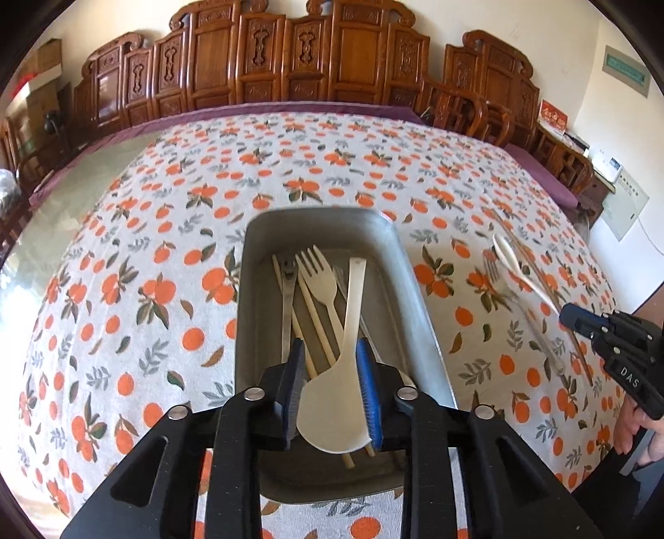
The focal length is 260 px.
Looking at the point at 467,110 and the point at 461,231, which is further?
the point at 467,110

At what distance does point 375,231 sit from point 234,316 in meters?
0.146

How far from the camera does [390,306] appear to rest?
0.221 meters

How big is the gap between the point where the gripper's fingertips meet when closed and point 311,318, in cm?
8.1

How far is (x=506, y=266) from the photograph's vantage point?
27.1 cm

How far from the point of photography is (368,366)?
93 millimetres

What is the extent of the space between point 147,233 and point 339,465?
32.2 cm

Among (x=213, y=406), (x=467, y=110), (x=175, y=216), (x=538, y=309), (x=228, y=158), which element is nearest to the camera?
(x=213, y=406)

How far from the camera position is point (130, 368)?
162 millimetres

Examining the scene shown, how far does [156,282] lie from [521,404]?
1.240 feet

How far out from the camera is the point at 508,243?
30.3cm

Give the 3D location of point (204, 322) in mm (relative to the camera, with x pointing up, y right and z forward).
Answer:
(-35, -109, 199)

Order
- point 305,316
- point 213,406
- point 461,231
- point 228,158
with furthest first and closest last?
point 228,158, point 461,231, point 305,316, point 213,406

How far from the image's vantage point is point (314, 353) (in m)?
0.193

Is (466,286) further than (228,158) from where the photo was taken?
No

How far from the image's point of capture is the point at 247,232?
0.620ft

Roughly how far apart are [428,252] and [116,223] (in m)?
0.423

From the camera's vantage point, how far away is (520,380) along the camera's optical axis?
0.184 meters

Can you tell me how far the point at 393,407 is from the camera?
0.241 ft

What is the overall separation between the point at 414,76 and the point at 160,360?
1.425 meters

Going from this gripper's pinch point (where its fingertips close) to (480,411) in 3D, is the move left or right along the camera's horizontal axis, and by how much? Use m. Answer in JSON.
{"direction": "right", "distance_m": 0.047}

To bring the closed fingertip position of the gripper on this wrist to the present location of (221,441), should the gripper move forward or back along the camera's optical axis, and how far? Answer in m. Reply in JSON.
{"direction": "back", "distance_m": 0.077}

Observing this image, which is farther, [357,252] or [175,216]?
[175,216]

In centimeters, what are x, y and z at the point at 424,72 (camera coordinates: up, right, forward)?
(103.7, 45.9, 88.1)

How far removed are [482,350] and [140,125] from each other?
5.256 ft

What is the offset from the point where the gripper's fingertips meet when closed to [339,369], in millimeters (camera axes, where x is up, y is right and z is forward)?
(-25, 5, 37)

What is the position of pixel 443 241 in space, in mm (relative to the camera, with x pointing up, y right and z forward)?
(49, 135, 285)
